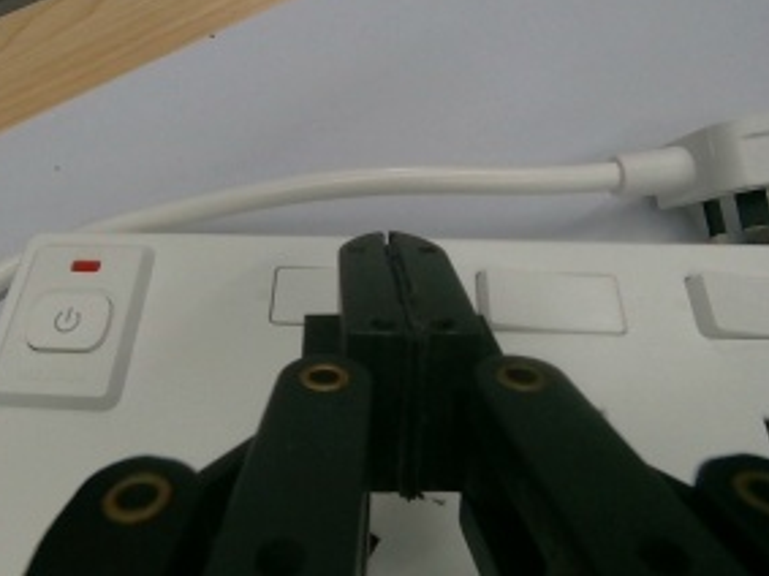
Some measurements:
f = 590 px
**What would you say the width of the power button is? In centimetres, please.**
1.8 centimeters.

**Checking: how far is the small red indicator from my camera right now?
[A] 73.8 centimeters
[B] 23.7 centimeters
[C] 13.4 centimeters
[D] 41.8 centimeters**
[C]

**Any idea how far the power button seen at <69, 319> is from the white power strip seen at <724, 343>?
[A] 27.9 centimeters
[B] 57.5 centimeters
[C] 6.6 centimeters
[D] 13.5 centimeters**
[D]

